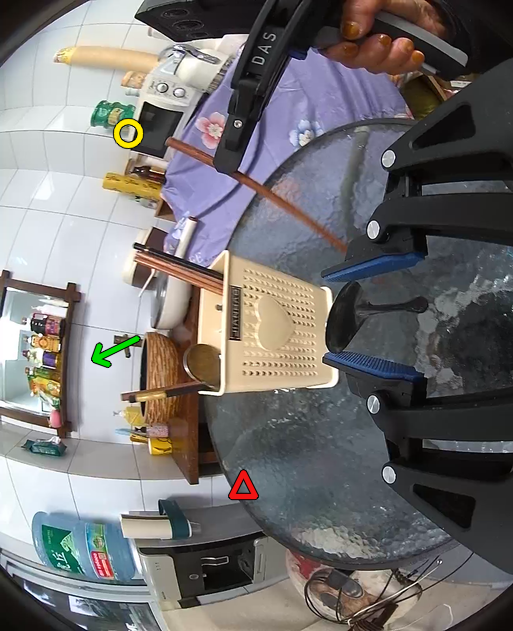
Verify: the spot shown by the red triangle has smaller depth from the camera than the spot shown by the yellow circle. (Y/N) Y
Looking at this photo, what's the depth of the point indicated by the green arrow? 98.3 cm
